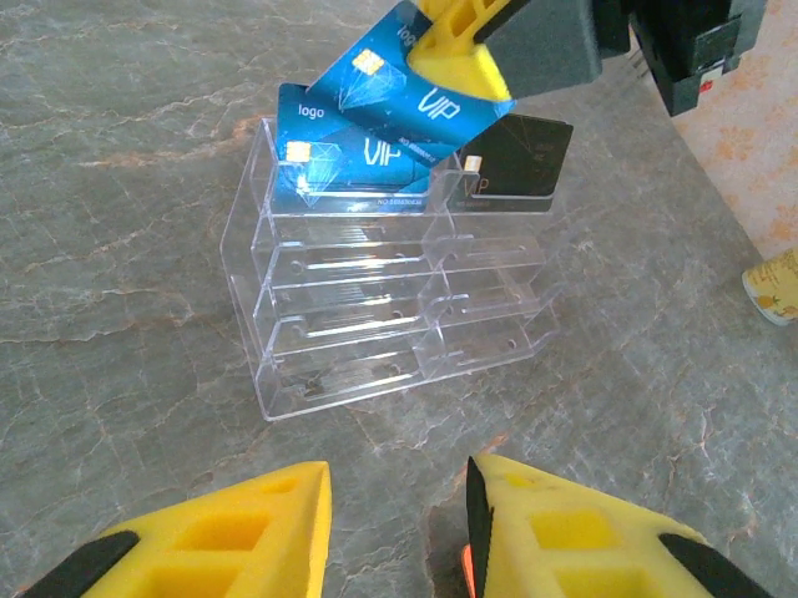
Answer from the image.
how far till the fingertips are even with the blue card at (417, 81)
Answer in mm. 143
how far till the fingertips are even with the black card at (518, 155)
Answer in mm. 220
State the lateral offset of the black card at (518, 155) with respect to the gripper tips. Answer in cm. 6.7 right
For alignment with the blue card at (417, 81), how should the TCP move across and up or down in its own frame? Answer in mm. 6 right, then 66 up
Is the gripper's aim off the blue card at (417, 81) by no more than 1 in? No.
